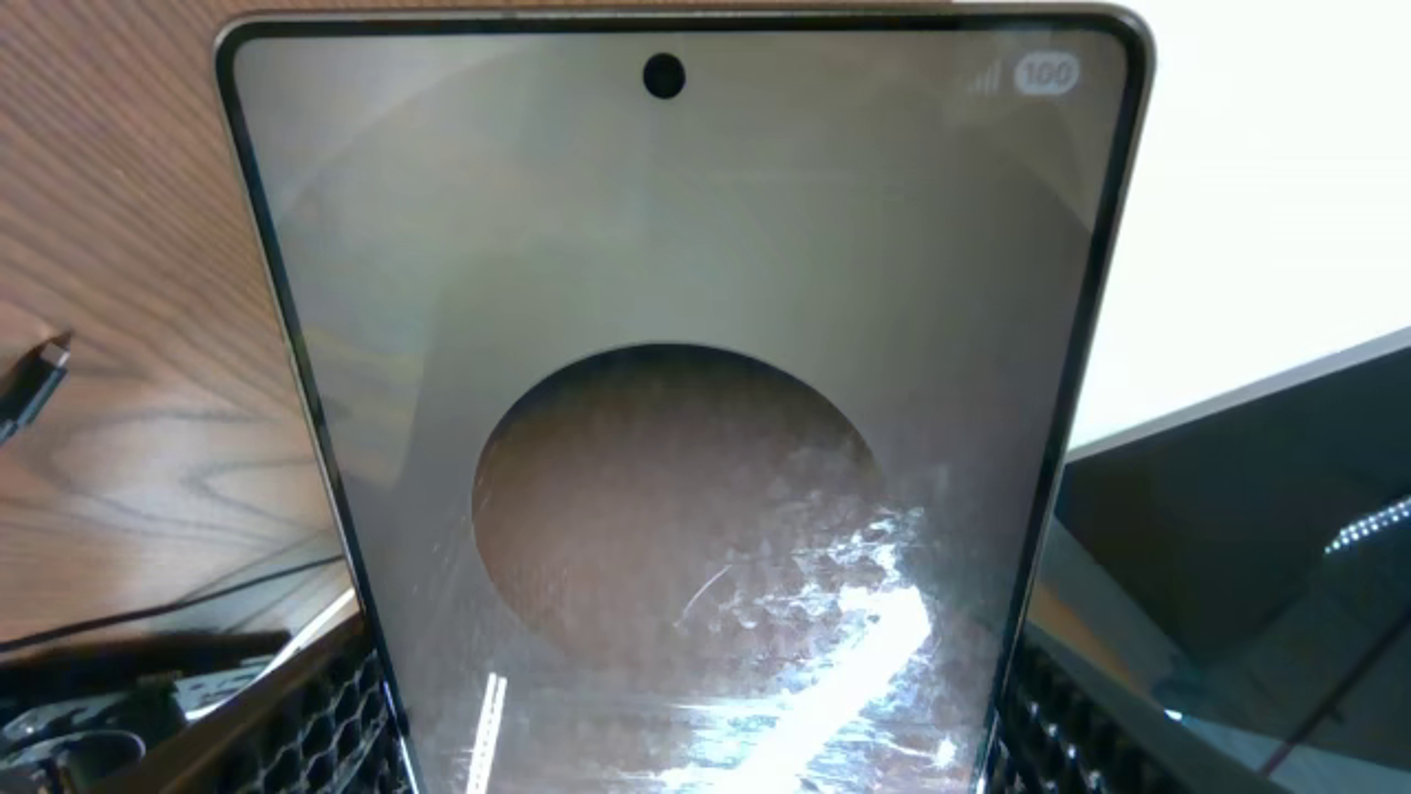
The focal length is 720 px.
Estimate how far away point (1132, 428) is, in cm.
72.4
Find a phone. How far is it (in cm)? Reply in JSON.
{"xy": [688, 250], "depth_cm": 7.1}
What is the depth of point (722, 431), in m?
0.08
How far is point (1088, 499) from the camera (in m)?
0.93
